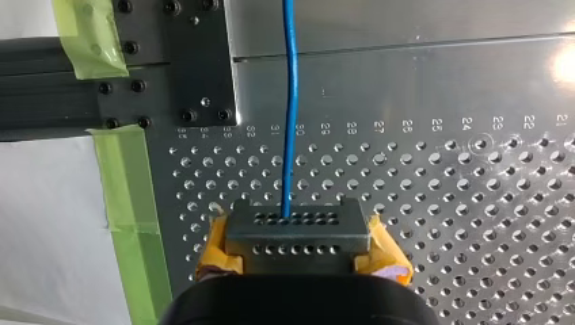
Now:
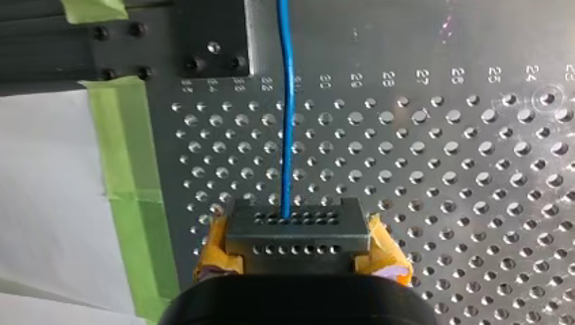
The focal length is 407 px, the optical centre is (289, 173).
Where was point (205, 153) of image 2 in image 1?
[198, 190]
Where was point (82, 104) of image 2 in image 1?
[87, 149]
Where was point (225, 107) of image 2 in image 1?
[216, 151]
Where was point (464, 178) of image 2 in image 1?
[418, 208]
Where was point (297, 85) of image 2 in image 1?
[277, 133]
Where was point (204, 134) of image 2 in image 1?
[197, 174]
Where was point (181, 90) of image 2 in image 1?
[177, 136]
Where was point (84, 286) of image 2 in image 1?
[86, 311]
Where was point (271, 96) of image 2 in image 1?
[255, 142]
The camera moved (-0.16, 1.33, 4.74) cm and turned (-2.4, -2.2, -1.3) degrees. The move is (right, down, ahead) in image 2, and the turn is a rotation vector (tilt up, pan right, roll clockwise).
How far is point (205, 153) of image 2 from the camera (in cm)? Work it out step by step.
Same point in image 1: (198, 190)
Lens distortion: small
Corrected for the turn = (198, 190) rotated by (2.4, 2.2, 1.3) degrees = (214, 171)
Disparity in y = 171 - 153 = 18 px
Pixels from centre = 171 - 173 = -2 px
Depth = (focal length · move down - pixels from centre · move ahead) / disparity = (407 · 1.33 - (-2) · 4.74) / 18 = (541.31 - (-9.48)) / 18 = 550.79 / 18 = 30.6 cm
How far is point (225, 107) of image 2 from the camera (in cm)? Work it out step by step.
Same point in image 1: (216, 151)
Lens distortion: small
Corrected for the turn = (216, 151) rotated by (2.4, 2.2, 1.3) degrees = (233, 133)
Disparity in y = 133 - 107 = 26 px
Pixels from centre = 133 - 173 = -40 px
Depth = (focal length · move down - pixels from centre · move ahead) / disparity = (407 · 1.33 - (-40) · 4.74) / 26 = (541.31 - (-189.6)) / 26 = 730.91 / 26 = 28.1 cm
